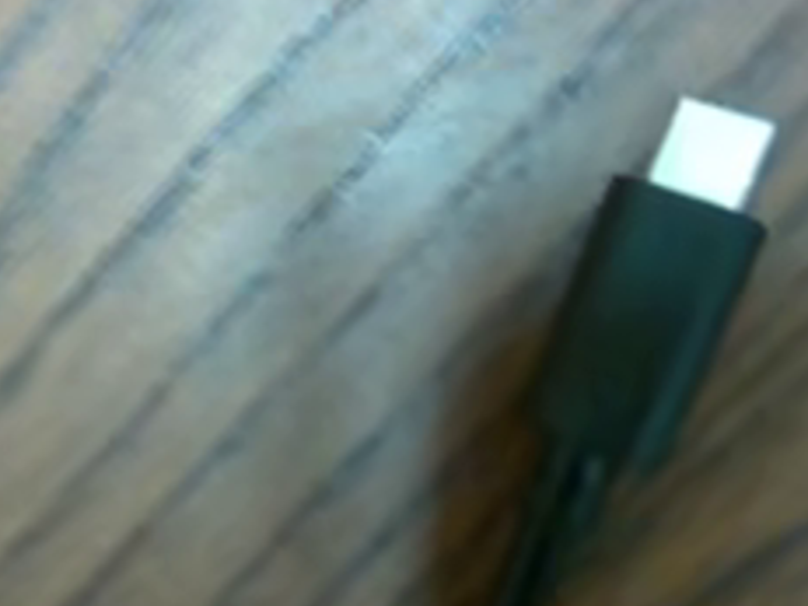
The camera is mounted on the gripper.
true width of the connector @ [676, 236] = 12 mm
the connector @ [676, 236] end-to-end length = 29 mm
